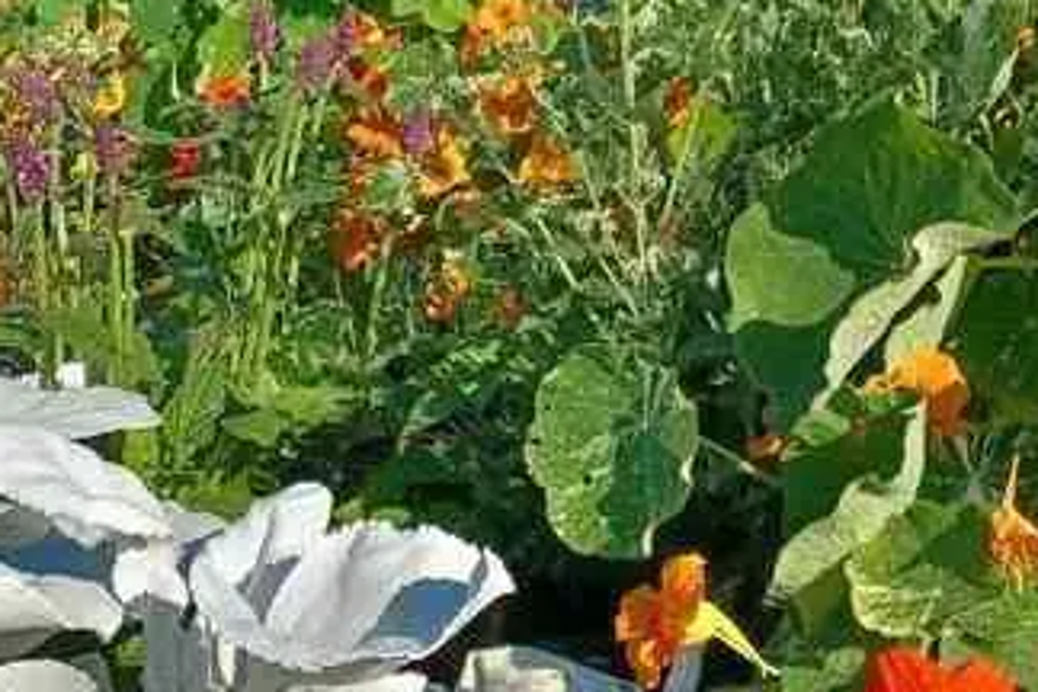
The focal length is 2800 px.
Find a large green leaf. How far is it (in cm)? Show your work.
Location: (853, 248)
Edges: (748, 366), (953, 139)
Size in pixels = √((953 − 748)² + (366 − 139)²) = 306 px
Actual size ≈ 10.7 cm
Depth = focal length × actual size / size in pixels = 2800 × 10.7 / 306 = 97.9 cm
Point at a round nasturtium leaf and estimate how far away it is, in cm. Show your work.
Location: (610, 450)
Edges: (603, 350), (613, 555)
Size in pixels = √((613 − 603)² + (555 − 350)²) = 205 px
Actual size ≈ 7.6 cm
Depth = focal length × actual size / size in pixels = 2800 × 7.6 / 205 = 103.8 cm
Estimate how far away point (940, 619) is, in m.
0.877
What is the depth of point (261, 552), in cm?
103.1
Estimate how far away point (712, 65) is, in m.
1.237
